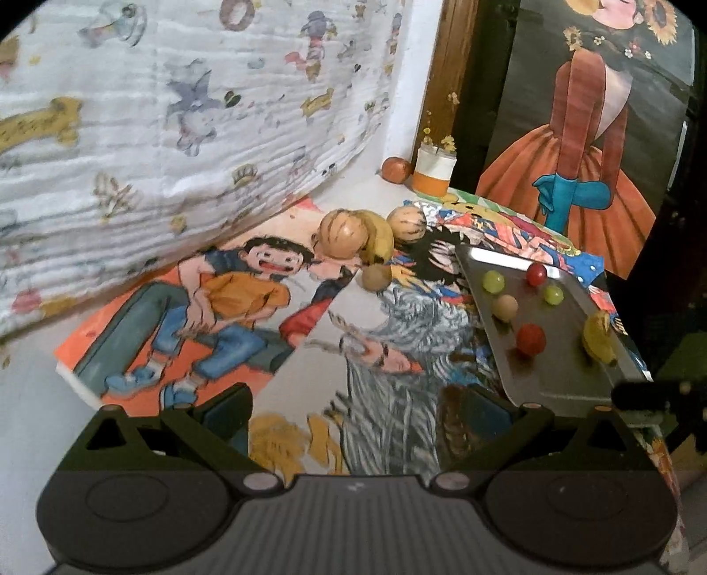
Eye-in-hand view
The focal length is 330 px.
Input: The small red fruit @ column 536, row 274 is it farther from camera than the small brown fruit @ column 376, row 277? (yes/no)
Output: Yes
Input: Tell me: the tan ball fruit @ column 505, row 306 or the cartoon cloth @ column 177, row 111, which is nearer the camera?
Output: the cartoon cloth
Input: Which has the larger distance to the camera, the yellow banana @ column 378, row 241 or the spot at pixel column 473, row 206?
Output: The spot at pixel column 473, row 206.
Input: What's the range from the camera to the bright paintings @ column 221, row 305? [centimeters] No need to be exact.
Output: It's about 25 cm away.
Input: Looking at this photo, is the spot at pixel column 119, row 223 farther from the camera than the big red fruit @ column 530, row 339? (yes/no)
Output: No
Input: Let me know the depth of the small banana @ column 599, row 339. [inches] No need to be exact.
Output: It's about 11 in away.
